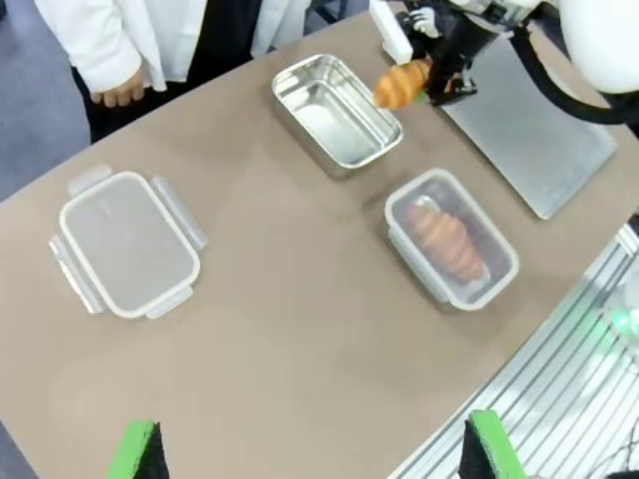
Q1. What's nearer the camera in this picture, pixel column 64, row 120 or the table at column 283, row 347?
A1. The table at column 283, row 347.

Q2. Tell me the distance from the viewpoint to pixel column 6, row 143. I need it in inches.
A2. About 63.4 in.

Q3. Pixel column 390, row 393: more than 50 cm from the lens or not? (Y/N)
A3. Y.

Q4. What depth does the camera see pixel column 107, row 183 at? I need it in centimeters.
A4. About 68.8 cm.

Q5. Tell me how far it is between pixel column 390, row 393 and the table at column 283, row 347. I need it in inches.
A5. About 5.9 in.

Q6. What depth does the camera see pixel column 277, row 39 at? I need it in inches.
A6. About 37.1 in.

